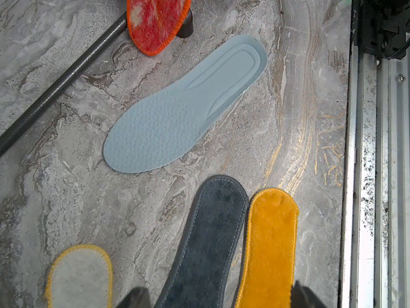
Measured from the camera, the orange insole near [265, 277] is 26.4 cm away.
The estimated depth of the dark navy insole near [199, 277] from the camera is 26.2 cm.
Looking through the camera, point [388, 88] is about 34.0 cm away.
